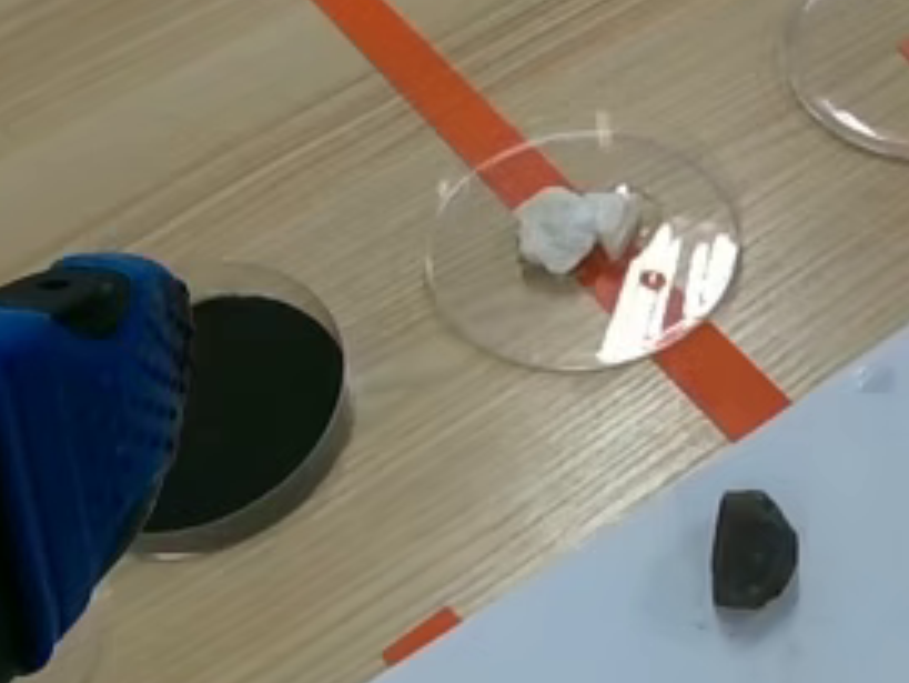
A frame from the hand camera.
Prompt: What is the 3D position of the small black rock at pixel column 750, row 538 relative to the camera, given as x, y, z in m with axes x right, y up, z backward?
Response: (0.056, -0.051, -0.296)

